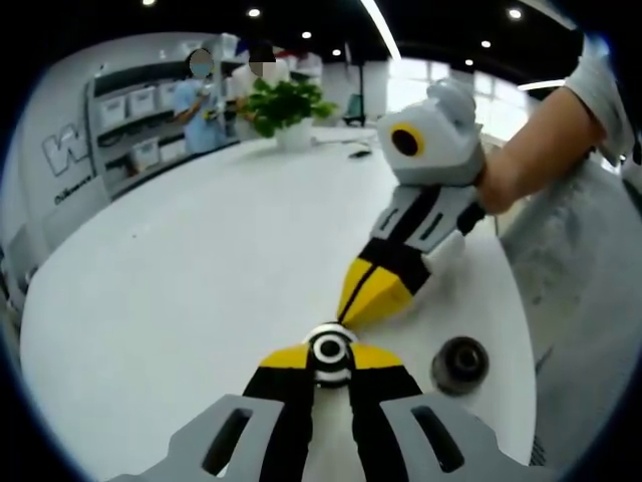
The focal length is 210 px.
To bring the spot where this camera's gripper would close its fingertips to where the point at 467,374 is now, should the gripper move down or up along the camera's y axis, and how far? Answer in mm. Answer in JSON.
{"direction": "down", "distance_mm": 22}

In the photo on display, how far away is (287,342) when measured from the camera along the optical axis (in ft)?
0.476

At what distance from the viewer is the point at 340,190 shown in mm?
387

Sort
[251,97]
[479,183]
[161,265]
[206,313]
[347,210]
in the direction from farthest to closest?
[251,97] > [347,210] > [161,265] > [206,313] > [479,183]

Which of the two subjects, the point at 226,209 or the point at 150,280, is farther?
the point at 226,209

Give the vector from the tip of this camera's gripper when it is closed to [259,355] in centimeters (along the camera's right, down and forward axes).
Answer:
(-5.3, 2.1, 1.9)

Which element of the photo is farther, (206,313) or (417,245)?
(206,313)

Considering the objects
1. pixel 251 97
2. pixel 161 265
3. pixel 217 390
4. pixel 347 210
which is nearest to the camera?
pixel 217 390

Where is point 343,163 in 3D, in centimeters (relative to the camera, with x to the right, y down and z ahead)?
(4.6, -23.0, 55.8)

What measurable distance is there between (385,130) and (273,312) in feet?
0.561

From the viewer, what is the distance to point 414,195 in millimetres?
165

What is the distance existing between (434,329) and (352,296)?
0.251ft

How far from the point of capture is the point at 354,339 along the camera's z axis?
0.128 meters

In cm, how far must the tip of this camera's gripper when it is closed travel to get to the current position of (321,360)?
1.3

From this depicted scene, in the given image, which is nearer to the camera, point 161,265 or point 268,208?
point 161,265

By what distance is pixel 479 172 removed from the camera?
131mm

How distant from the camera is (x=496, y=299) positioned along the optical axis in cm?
16.1

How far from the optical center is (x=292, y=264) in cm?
21.8

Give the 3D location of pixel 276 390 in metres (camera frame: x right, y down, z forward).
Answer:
(-0.018, 0.052, 0.063)

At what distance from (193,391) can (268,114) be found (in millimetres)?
781

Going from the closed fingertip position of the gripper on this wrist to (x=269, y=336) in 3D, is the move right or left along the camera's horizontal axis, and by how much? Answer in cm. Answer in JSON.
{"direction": "left", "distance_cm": 4.8}

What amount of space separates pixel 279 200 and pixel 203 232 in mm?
141

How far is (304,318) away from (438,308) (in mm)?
116

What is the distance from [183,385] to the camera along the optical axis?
105 mm

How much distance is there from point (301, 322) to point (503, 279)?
0.737ft

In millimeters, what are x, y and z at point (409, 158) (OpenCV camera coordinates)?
(62, -66, 143)

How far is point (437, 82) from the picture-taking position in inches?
4.19
